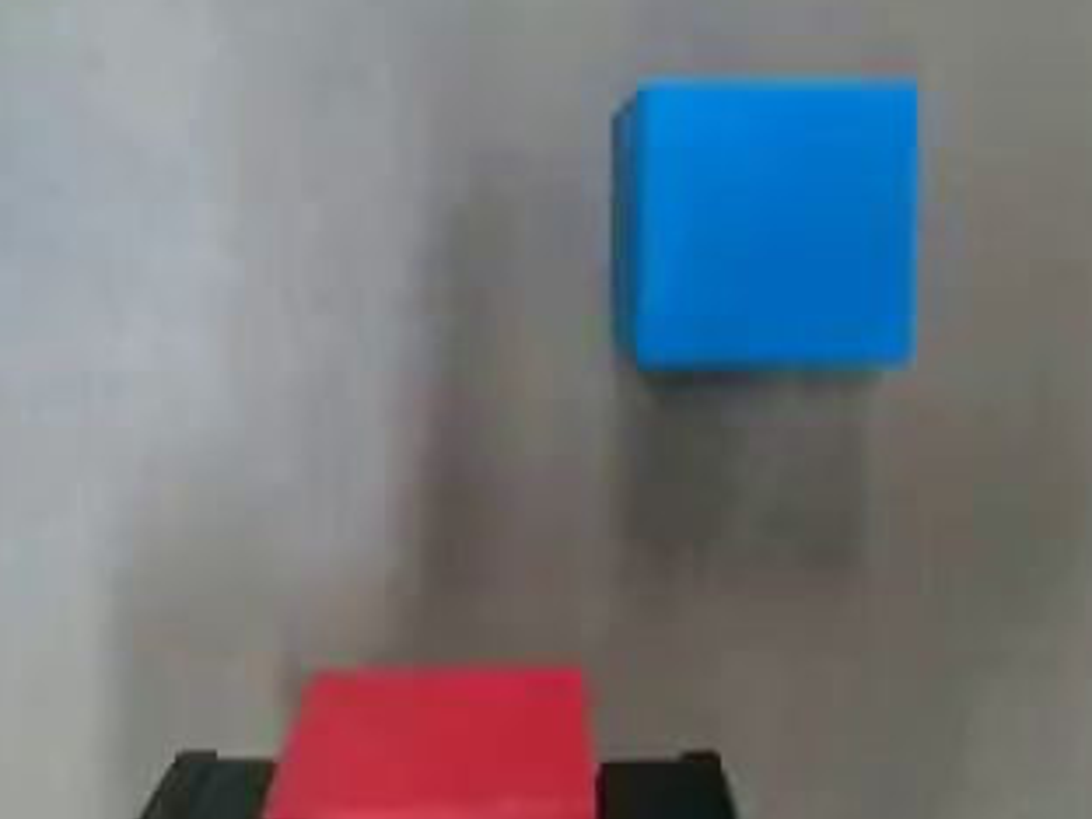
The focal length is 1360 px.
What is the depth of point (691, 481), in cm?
20.3
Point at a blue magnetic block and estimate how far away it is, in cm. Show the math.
Position in the image: (761, 197)
Opposite edges: (764, 85), (764, 369)
Size in pixels = 369 − 85 = 284 px
True size ≈ 3.5 cm
Depth = focal length × true size ÷ size in pixels = 1360 × 3.5 ÷ 284 = 16.8 cm
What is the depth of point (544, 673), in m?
0.156
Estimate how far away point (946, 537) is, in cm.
20.5
